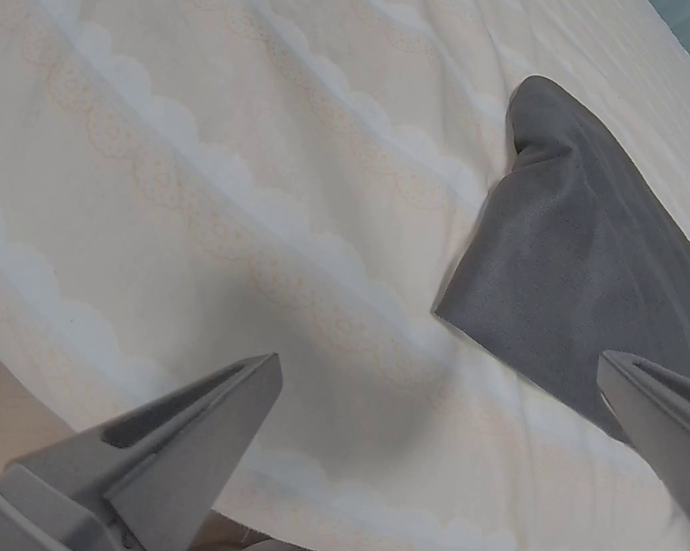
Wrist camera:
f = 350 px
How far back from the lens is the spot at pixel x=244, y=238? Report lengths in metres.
Depth: 0.132 m.

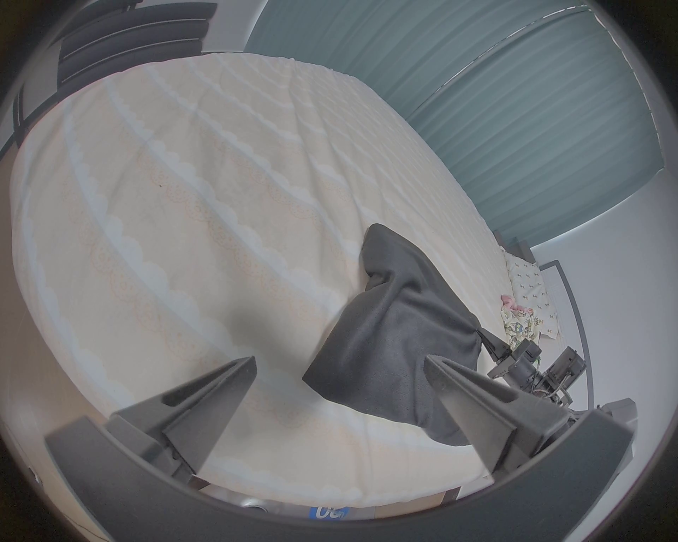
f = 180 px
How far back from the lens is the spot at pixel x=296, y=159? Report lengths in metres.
Depth: 0.200 m.

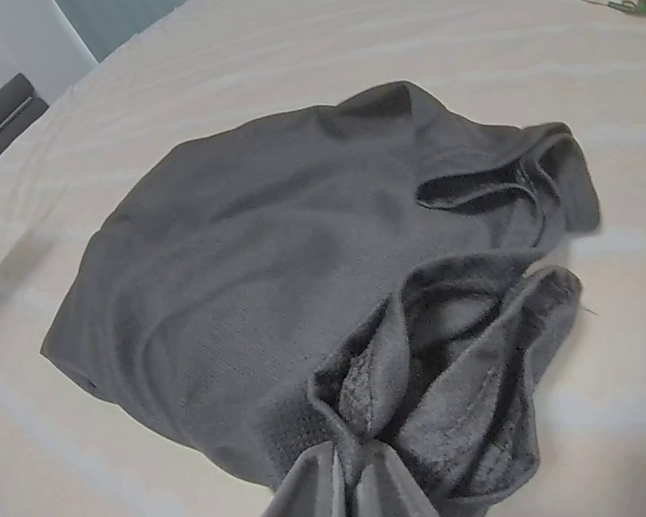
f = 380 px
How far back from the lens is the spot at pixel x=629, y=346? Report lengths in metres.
Depth: 0.117 m.

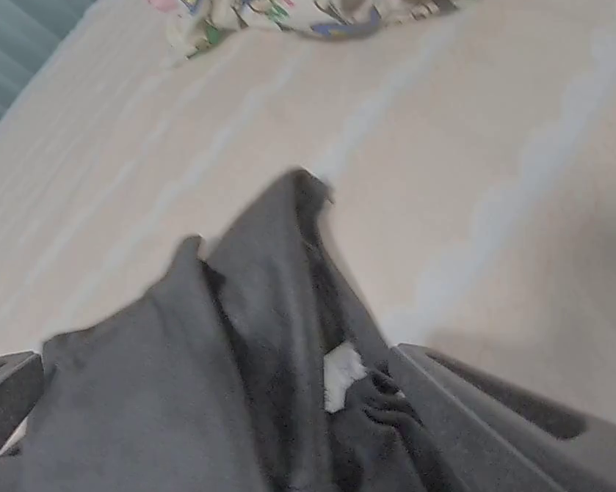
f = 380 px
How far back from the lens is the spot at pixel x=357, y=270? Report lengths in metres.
Depth: 0.152 m.

